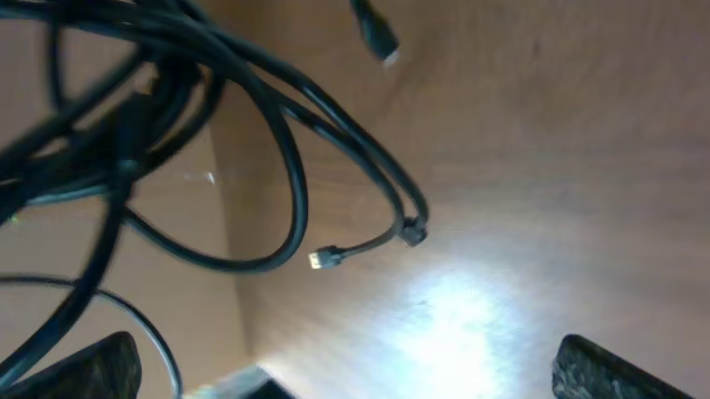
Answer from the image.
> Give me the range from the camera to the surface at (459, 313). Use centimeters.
Around 38.7 cm.
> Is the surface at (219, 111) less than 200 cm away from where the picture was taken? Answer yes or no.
yes
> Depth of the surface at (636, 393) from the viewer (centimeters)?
Its depth is about 7.0 cm.
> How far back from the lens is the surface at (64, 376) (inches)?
Somewhere near 2.8 in.
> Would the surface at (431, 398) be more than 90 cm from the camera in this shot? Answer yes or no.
no
